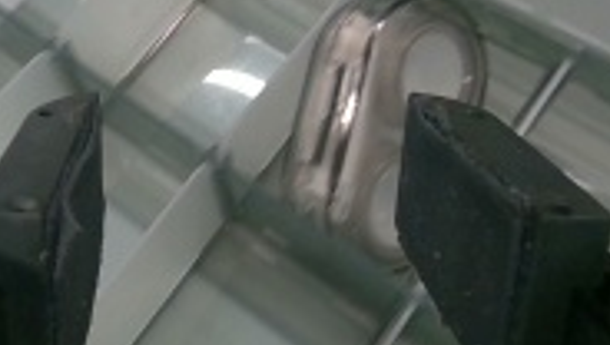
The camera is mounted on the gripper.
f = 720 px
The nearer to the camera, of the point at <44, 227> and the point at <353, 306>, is the point at <44, 227>.
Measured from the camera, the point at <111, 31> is 181 millimeters away.
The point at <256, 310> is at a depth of 182 millimeters.
